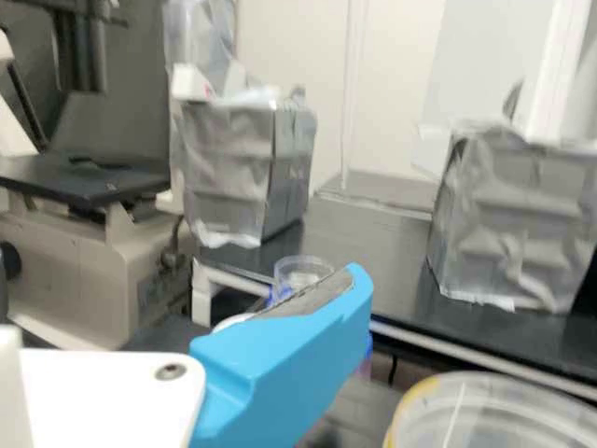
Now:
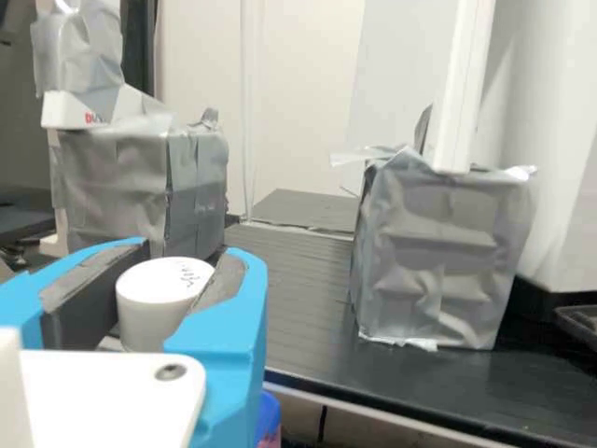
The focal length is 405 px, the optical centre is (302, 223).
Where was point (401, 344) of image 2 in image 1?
[481, 304]
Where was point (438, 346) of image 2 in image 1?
[516, 308]
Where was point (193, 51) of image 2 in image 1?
[267, 34]
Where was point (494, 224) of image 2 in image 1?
[581, 193]
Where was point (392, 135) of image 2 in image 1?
[474, 113]
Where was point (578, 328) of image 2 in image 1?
out of view
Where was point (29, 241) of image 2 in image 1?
[148, 197]
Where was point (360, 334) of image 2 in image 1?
[441, 292]
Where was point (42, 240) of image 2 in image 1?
[158, 196]
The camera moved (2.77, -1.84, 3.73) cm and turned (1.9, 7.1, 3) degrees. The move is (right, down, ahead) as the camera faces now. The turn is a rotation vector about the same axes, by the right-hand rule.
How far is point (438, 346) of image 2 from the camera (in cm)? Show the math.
Match in image 1: (516, 308)
Lens distortion: small
Without the rotation = (516, 308) rotated by (-1.9, -7.1, -3) degrees = (461, 307)
Shift in y = 307 - 346 = -39 px
Pixels from centre = 307 - 223 = 84 px
Depth = (focal length * move down - pixels from centre * move ahead) / shift = (405 * (-1.84) - 84 * 3.73) / (-39) = (-745.2 - 313.32) / (-39) = -1058.52 / (-39) = 27.1 cm
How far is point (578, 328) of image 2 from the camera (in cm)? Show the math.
Match in image 1: out of view, so can't triangulate
Estimated depth: about 24.0 cm
